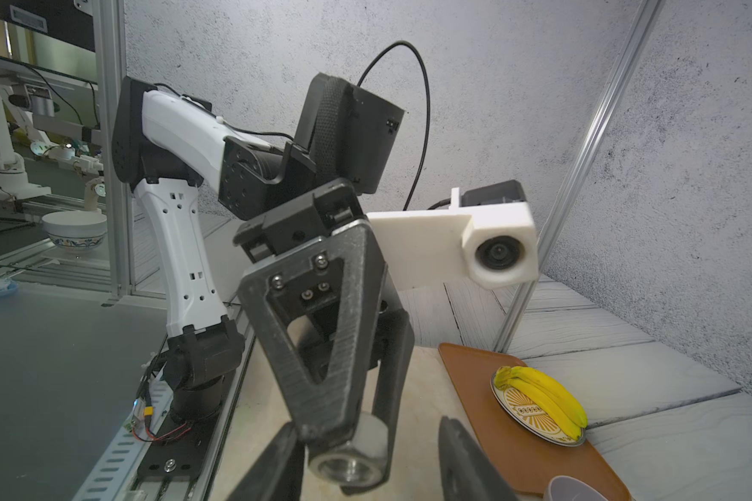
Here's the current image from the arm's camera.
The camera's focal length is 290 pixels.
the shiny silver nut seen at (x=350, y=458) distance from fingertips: 13 millimetres.
